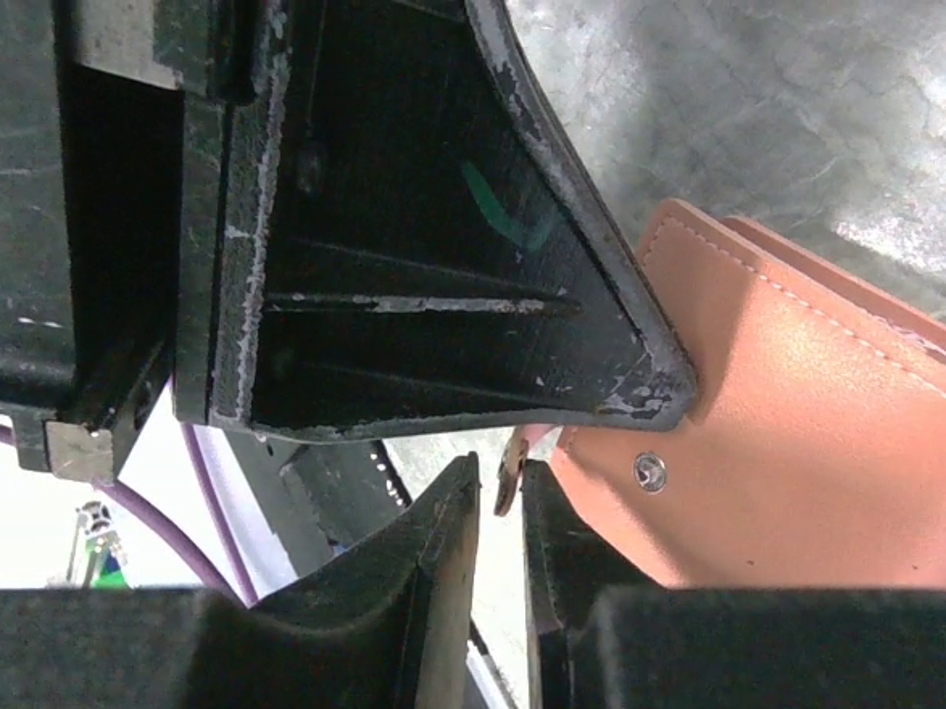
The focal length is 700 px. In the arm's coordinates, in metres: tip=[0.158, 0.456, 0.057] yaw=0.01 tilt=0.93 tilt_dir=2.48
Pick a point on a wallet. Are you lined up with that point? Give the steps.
Wallet: at (871, 442)
Where the gripper would land if it went straight down: (619, 421)
Gap right in the image ~ 0.065 m
Gap up in the image ~ 0.021 m (measured parallel to the ground, though from here the point appears below the landing spot)
Image right, in the arm's axes = (cos(yaw), sin(yaw)) = (cos(0.01), sin(0.01)) = (1.000, 0.010)
Image up, in the arm's axes = (-sin(yaw), cos(yaw)) = (-0.010, 1.000)
Move = gap right * image right + gap up * image up = 0.065 * (1.000, 0.010) + 0.021 * (-0.010, 1.000) = (0.065, 0.022) m
New position = tip + move = (0.158, 0.456) + (0.065, 0.022) = (0.223, 0.478) m
Length of the move = sqrt(0.065**2 + 0.022**2) = 0.069 m
Lined up (within 0.02 m)? 0.069 >= 0.02, so no
